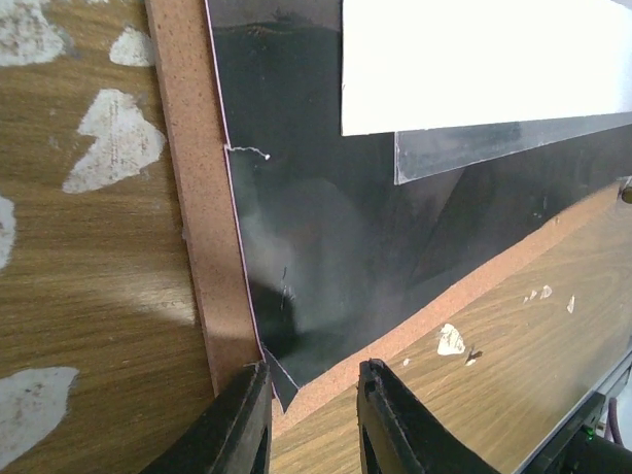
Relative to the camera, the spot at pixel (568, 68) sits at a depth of 18.3 cm.
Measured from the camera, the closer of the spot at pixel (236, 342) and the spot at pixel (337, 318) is the spot at pixel (236, 342).
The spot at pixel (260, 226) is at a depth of 8.8 cm.
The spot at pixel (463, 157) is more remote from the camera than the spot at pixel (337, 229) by 3.4 cm.
